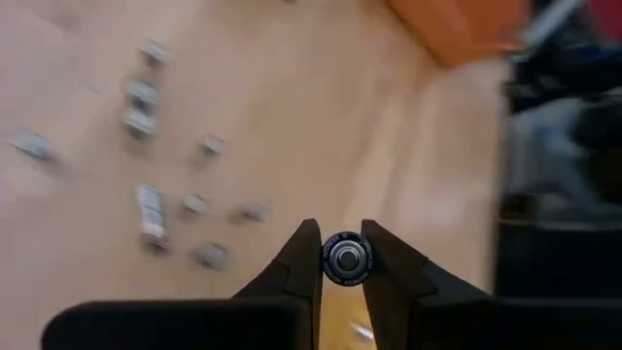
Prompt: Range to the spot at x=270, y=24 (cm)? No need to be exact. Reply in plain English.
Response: About 28 centimetres from the camera.

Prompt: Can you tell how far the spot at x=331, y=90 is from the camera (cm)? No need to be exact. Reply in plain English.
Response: Depth: 30 centimetres.

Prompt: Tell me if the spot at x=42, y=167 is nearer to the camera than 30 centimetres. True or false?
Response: true

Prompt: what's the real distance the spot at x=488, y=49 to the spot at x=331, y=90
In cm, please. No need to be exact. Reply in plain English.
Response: Roughly 23 centimetres.

